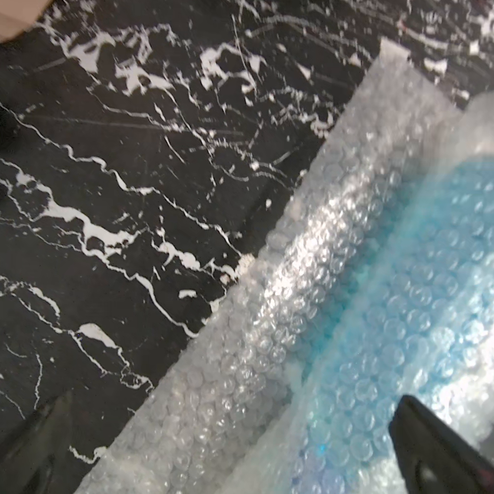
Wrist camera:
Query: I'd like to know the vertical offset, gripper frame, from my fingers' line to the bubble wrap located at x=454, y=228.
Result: up 0.6 inches
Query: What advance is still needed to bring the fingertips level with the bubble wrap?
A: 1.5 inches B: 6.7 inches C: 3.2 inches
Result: C: 3.2 inches
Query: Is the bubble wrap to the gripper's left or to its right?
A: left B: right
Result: B: right
